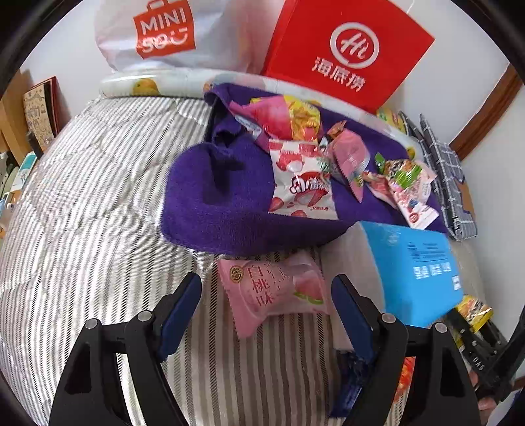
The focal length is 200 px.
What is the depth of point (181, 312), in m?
0.081
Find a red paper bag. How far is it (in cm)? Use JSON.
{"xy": [356, 61], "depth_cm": 22.6}
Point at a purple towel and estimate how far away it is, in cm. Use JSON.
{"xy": [201, 221], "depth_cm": 12.1}
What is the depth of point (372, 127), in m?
0.290
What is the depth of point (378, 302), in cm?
10.0
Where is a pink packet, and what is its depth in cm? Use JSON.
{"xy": [259, 289], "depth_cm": 11.8}
